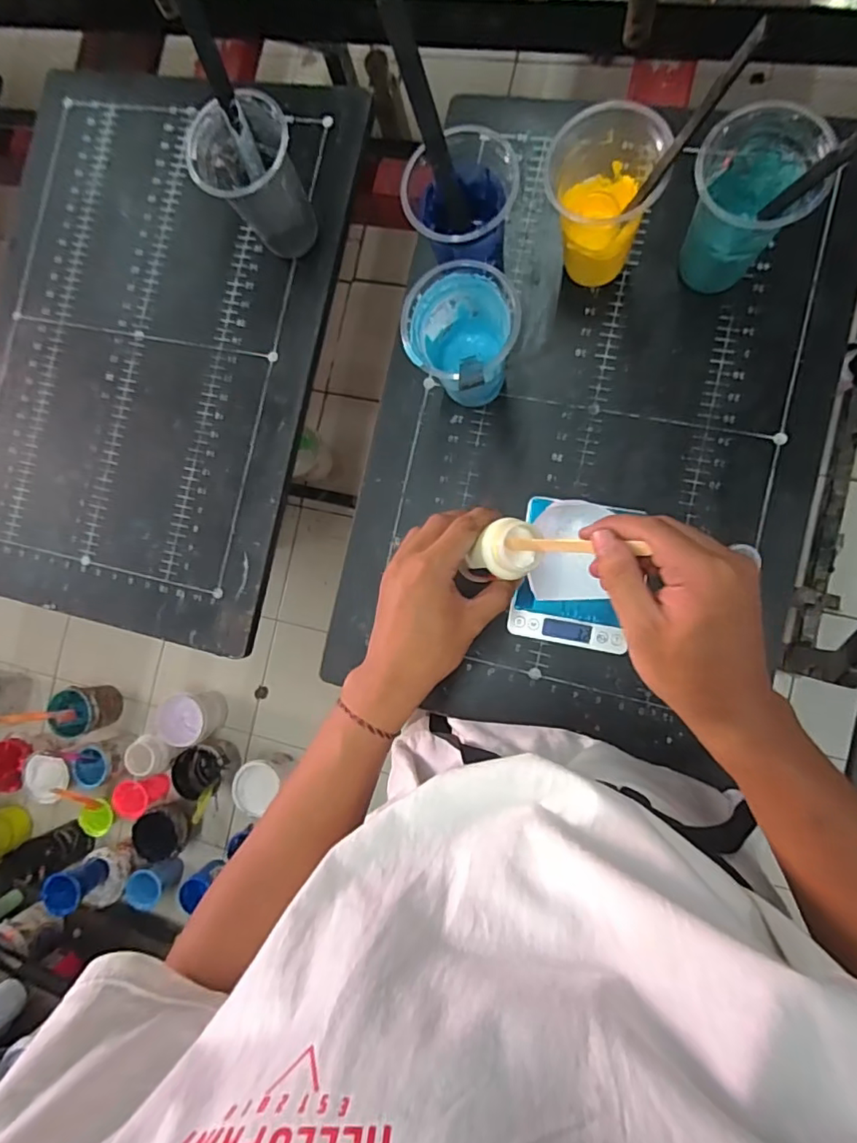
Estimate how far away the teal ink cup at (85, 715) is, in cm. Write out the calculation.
Edges: (46, 708), (123, 708)
Actual size ≈ 20.0 cm
Size in pixels = 123 - 46 = 77 px
Focal length ≈ 550 px
Distance = focal length · actual size / size in pixels = 550 · 20.0 / 77 = 142.9 cm
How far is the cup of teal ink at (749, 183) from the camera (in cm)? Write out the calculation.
Edges: (677, 273), (832, 128)
Actual size ≈ 16.7 cm
Size in pixels = √((832 - 677)² + (273 - 128)²) = 212 px
Distance = focal length · actual size / size in pixels = 550 · 16.7 / 212 = 43.3 cm
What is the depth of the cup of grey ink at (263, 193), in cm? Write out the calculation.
Edges: (236, 89), (286, 260)
Actual size ≈ 16.6 cm
Size in pixels = √((286 - 236)² + (260 - 89)²) = 178 px
Distance = focal length · actual size / size in pixels = 550 · 16.6 / 178 = 51.3 cm
